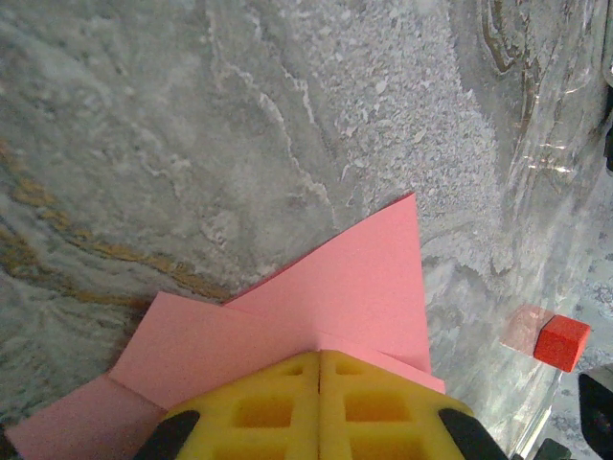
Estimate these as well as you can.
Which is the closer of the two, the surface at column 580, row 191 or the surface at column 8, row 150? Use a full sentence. Comparing the surface at column 580, row 191 and the surface at column 8, row 150, the smaller distance from the camera belongs to the surface at column 8, row 150.
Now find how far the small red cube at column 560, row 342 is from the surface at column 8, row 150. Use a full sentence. In the real scene, the surface at column 8, row 150 and the small red cube at column 560, row 342 are separated by 0.39 m, point to point.
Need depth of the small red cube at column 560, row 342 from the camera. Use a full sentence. From the look of it, the small red cube at column 560, row 342 is 0.32 m from the camera.
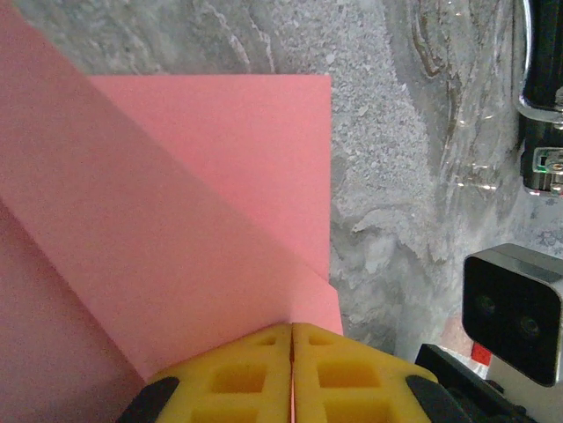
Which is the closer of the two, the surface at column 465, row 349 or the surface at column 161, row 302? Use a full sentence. Comparing the surface at column 465, row 349 and the surface at column 161, row 302, the smaller distance from the camera belongs to the surface at column 161, row 302.
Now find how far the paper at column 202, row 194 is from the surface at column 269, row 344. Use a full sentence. In the real scene, the surface at column 269, row 344 and the paper at column 202, row 194 are separated by 0.04 m, point to point.
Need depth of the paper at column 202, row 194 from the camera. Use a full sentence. From the look of it, the paper at column 202, row 194 is 0.06 m from the camera.
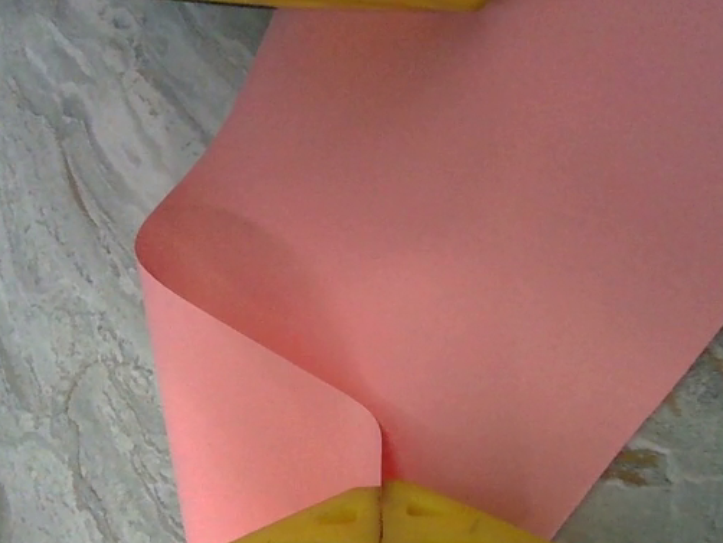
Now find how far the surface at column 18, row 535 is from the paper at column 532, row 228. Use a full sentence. In the real scene, the paper at column 532, row 228 and the surface at column 18, row 535 are separated by 0.17 m, point to point.
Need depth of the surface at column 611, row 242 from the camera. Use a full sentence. From the look of it, the surface at column 611, row 242 is 0.08 m from the camera.
